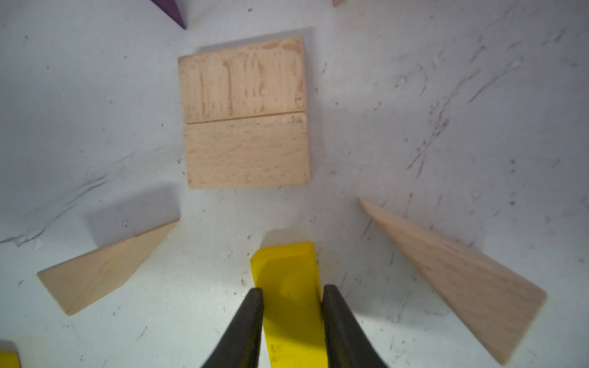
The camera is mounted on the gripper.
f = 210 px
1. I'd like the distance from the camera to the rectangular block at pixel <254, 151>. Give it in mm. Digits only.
95
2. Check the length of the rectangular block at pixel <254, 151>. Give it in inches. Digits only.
2.4
